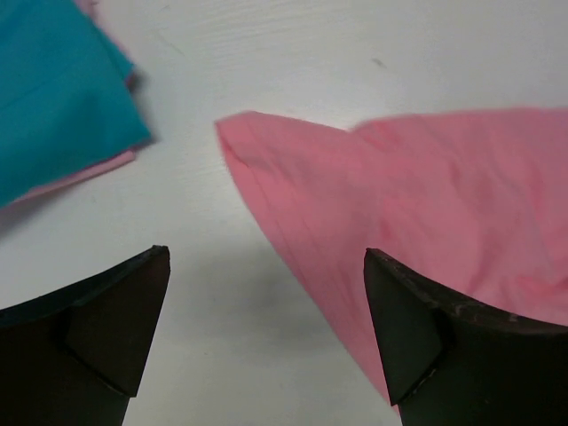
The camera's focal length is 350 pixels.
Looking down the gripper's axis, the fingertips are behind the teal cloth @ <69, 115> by 14 centimeters.
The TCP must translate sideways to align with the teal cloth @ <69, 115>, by 15 centimeters to the left.
